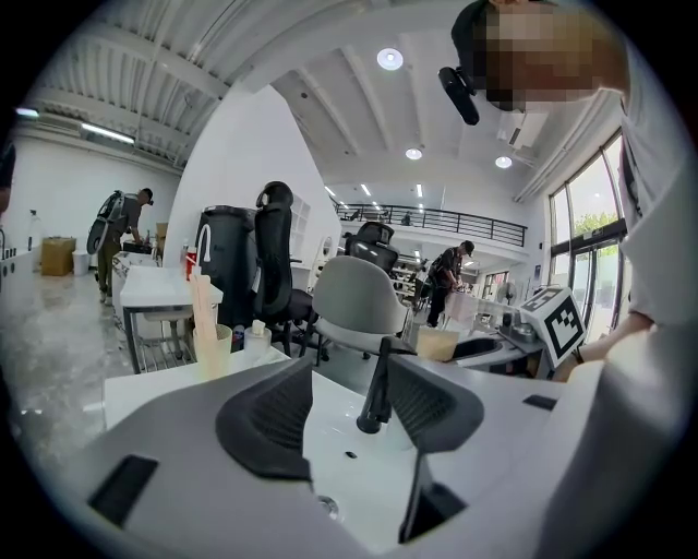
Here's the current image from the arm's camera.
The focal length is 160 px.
point x=241, y=310 vs point x=464, y=183 farther: point x=464, y=183
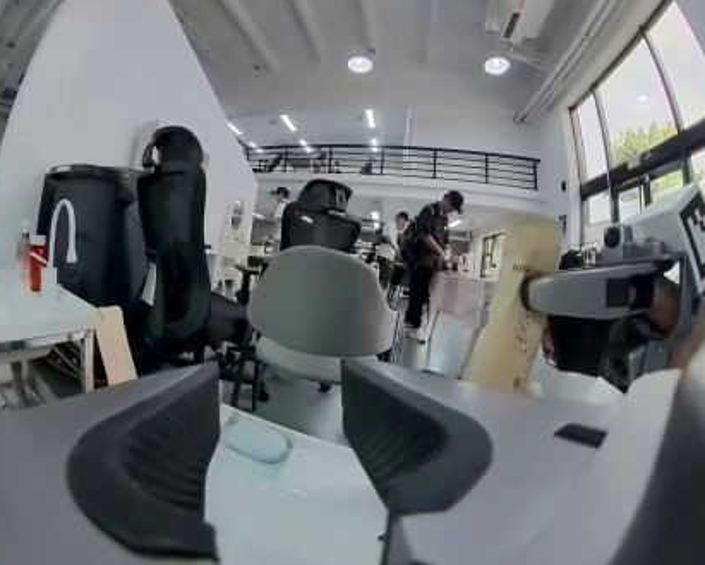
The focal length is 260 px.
point x=218, y=164 vs the pale blue soap dish at x=258, y=442 farther: point x=218, y=164
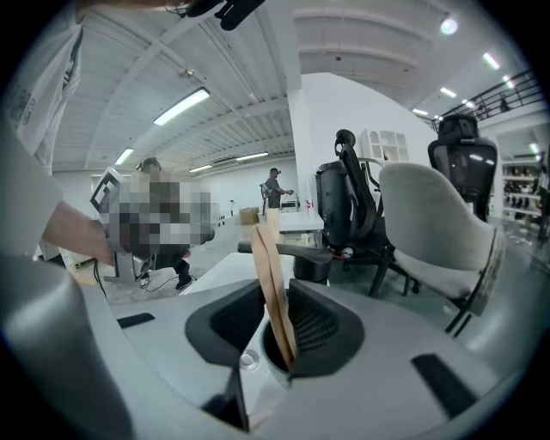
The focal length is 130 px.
point x=266, y=100 vs point x=253, y=186 farther: point x=253, y=186
